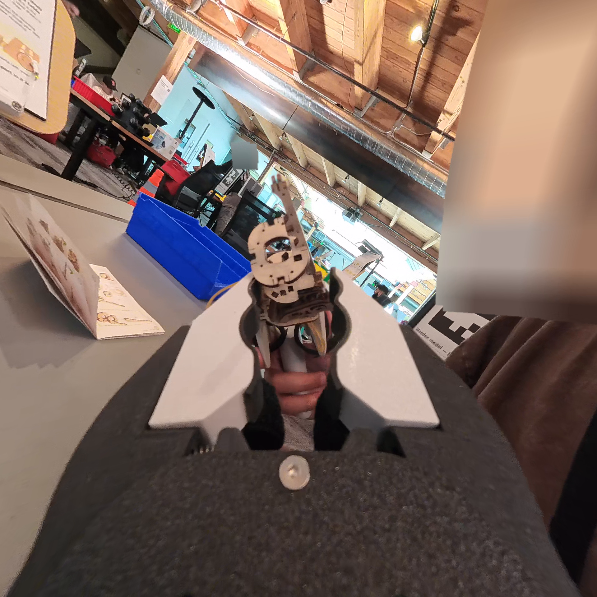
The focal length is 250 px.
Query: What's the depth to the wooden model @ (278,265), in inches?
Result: 4.7 inches
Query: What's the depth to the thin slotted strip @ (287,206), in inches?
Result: 4.7 inches
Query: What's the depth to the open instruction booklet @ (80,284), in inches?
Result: 9.9 inches
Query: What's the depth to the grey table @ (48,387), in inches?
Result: 8.2 inches
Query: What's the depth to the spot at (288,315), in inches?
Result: 5.7 inches
